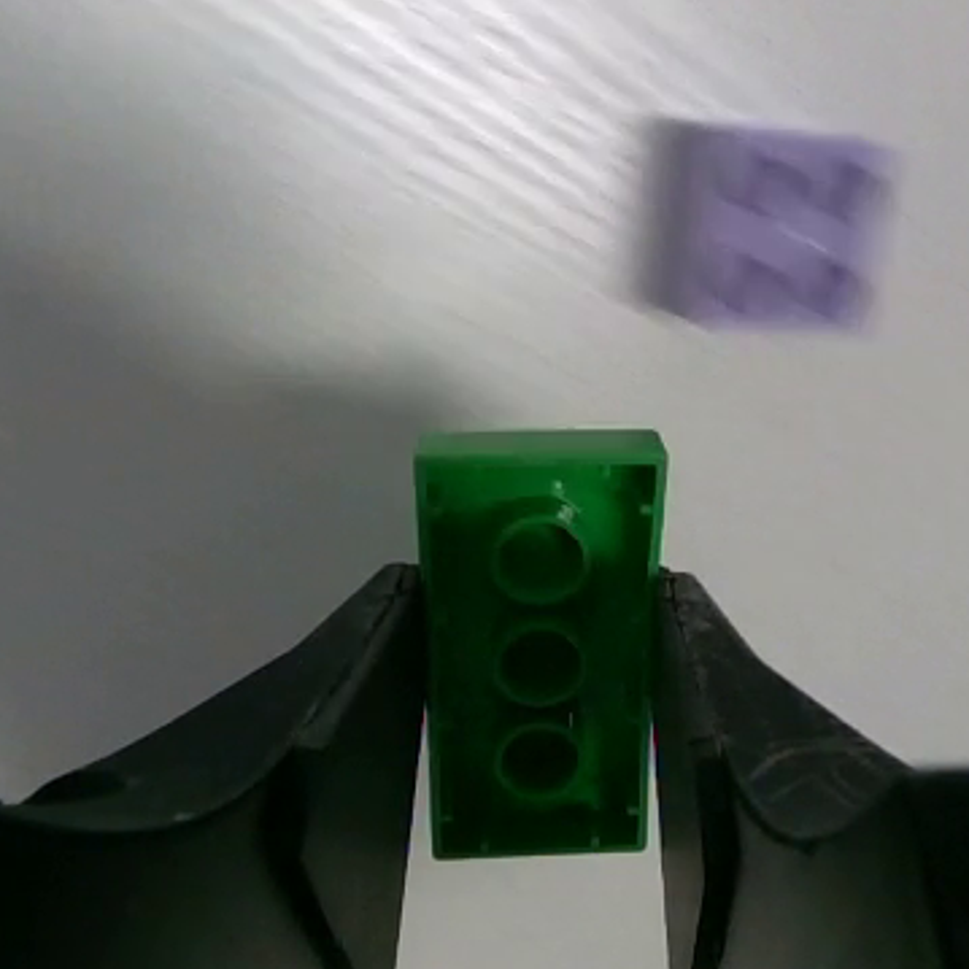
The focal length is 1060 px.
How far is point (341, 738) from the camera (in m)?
0.09
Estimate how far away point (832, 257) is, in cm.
19.3
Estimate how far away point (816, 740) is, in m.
0.09
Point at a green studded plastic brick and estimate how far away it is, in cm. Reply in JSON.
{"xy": [538, 681], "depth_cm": 14.2}
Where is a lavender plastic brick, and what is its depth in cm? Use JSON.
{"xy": [770, 228], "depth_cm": 18.1}
